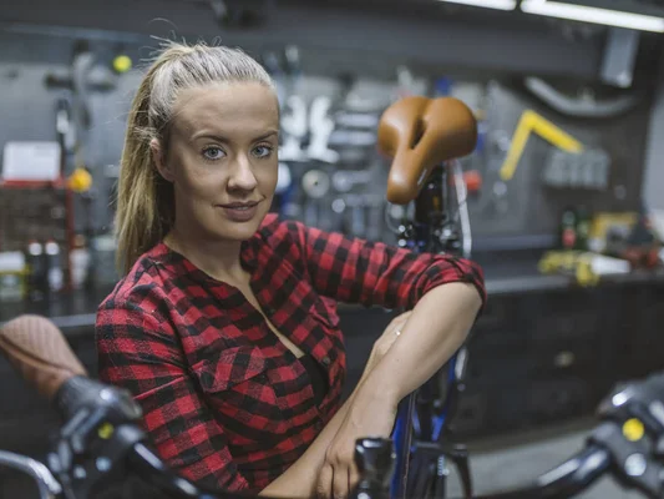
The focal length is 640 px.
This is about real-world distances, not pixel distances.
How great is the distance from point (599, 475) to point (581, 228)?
11.4ft

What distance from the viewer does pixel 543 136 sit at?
367 centimetres

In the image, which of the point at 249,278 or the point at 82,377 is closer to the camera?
the point at 82,377

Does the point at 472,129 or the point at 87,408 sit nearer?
the point at 87,408

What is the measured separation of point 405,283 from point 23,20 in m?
2.12

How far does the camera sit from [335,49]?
3.03m

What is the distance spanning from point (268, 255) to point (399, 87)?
234 cm

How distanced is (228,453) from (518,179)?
122 inches

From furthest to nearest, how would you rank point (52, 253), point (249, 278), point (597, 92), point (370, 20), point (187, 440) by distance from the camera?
point (597, 92), point (370, 20), point (52, 253), point (249, 278), point (187, 440)

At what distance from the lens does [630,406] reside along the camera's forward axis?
0.51 metres

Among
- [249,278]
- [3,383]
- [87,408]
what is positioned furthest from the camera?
[3,383]

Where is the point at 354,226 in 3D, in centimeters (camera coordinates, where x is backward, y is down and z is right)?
(-307, -11, 11)

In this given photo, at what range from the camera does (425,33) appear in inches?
127

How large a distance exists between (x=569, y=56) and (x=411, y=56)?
1.05 metres

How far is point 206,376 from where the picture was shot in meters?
0.86

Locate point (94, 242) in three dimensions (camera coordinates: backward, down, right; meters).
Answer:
(-2.54, -0.03, -0.94)

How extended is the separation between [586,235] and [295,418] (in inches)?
127

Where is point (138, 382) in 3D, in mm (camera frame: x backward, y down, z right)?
(-804, 166, -241)

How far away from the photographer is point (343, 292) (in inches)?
45.8

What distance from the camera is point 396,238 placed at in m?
1.27

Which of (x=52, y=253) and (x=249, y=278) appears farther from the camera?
(x=52, y=253)

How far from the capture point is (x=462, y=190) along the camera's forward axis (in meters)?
1.24

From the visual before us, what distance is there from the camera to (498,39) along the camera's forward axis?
3.42 m
